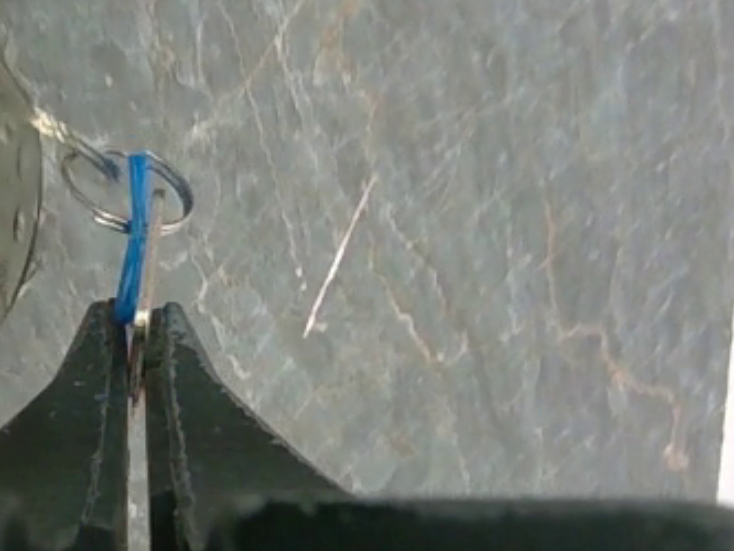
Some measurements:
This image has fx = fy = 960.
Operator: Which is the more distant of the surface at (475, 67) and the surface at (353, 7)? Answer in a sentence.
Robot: Looking at the surface at (475, 67) and the surface at (353, 7), the one further back is the surface at (475, 67).
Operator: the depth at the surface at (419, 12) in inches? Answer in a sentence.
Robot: The image puts the surface at (419, 12) at a depth of 14.9 inches.
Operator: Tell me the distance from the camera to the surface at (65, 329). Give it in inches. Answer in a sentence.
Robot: The image puts the surface at (65, 329) at a depth of 11.9 inches.
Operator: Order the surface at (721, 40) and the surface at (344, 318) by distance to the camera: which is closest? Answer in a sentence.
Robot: Weighing the surface at (721, 40) against the surface at (344, 318) for camera distance, the nearer is the surface at (344, 318).
